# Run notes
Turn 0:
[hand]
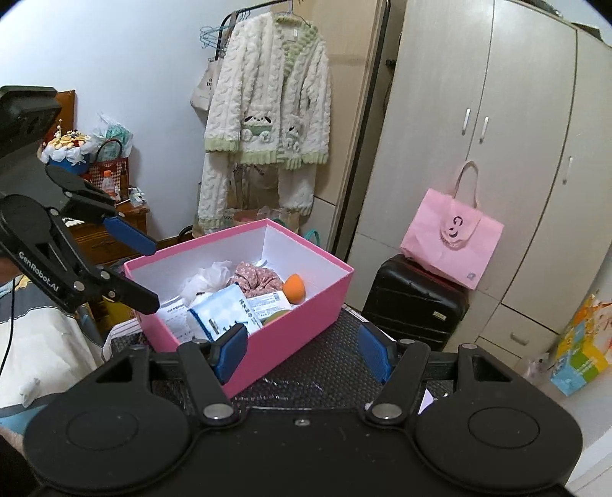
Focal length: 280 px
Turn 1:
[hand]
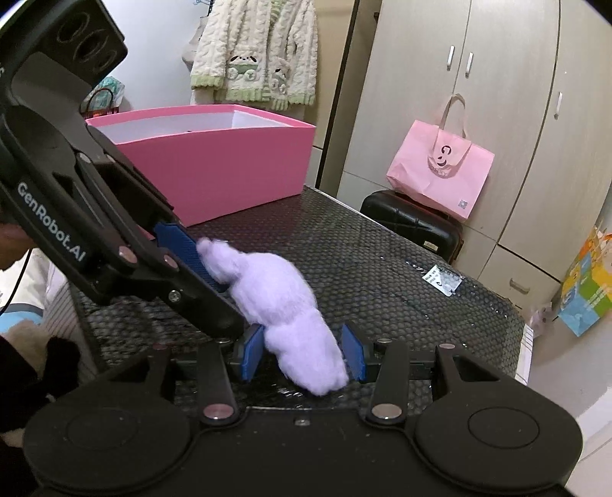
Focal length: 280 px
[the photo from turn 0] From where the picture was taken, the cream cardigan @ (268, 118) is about 97.6cm away.
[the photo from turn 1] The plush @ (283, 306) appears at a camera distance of 14.9cm.
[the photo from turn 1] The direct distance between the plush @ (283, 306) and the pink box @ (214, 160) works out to 20.6cm.
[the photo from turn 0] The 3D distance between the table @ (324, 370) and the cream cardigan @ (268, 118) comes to 93.1cm.
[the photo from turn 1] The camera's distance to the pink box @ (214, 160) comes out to 28.1cm.
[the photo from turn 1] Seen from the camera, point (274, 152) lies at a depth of 34.3cm.
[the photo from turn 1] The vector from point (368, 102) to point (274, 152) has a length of 85.7cm.
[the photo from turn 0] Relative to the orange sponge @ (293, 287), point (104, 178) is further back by 43.7cm.
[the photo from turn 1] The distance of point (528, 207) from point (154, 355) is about 112.7cm.
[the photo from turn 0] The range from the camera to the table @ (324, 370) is 40.3cm.
